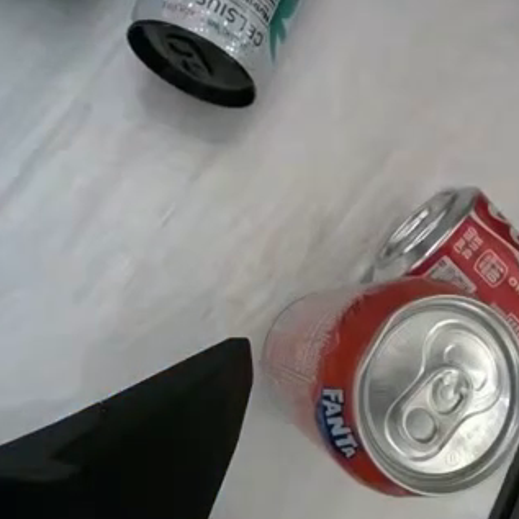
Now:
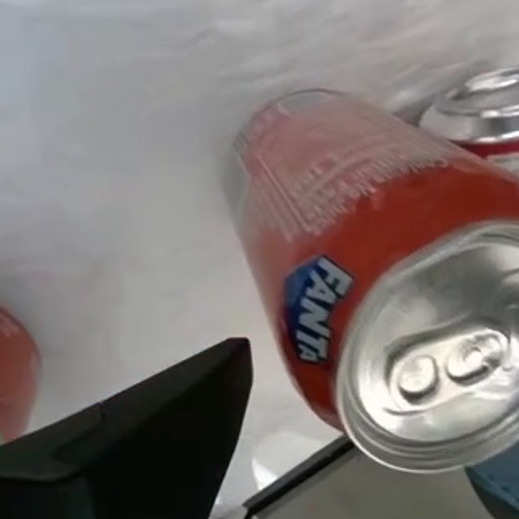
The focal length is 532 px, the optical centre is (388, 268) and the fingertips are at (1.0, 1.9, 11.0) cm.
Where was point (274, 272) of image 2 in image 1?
[310, 420]
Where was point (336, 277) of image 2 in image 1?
[334, 395]
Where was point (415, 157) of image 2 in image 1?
[343, 305]
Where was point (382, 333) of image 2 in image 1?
[378, 409]
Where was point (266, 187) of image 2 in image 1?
[286, 378]
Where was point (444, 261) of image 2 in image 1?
[387, 344]
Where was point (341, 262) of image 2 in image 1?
[332, 384]
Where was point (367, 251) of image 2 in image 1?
[340, 369]
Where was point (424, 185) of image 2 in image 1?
[352, 315]
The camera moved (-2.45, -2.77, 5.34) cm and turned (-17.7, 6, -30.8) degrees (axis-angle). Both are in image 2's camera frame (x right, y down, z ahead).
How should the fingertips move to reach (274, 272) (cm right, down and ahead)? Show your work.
In image 1: (310, 420)
Lens distortion: small
Corrected for the turn = (310, 420) rotated by (17.7, -6, 30.8) degrees = (233, 185)
Shift in y = 185 − 272 = -87 px
Pixels from centre = 185 − 268 = -83 px
Depth = (focal length × move down − pixels from centre × move ahead) / shift = (532 × (-2.77) − (-83) × 5.34) / (-87) = (-1473.64 − (-443.22)) / (-87) = -1030.42 / (-87) = 11.8 cm
Right of the camera = (x − centre x) × depth / focal length = (274 − 388) × 11.8 / 532 = -2.5 cm
Down from the camera = (y − centre y) × depth / focal length = (272 − 268) × 11.8 / 532 = 0.1 cm
From the fingertips = (right, down, depth) − fingertips = (-2.5, 0.1, 11.8) − (1.0, 1.9, 11.0) = (-3.5, -1.8, 0.8) cm
Would the fingertips close on that exact spot? maybe
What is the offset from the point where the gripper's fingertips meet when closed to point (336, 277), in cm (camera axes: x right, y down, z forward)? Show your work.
In image 1: (334, 395)
Lens distortion: small
Corrected for the turn = (334, 395) rotated by (17.7, -6, 30.8) degrees = (266, 176)
Shift in y = 176 − 277 = -101 px
Pixels from centre = 176 − 268 = -92 px
Depth = (focal length × move down − pixels from centre × move ahead) / shift = (532 × (-2.77) − (-92) × 5.34) / (-101) = (-1473.64 − (-491.28)) / (-101) = -982.36 / (-101) = 9.7 cm
Right of the camera = (x − centre x) × depth / focal length = (336 − 388) × 9.7 / 532 = -0.9 cm
Down from the camera = (y − centre y) × depth / focal length = (277 − 268) × 9.7 / 532 = 0.2 cm
From the fingertips = (right, down, depth) − fingertips = (-0.9, 0.2, 9.7) − (1.0, 1.9, 11.0) = (-1.9, -1.7, -1.3) cm
Would the fingertips close on that exact spot? no
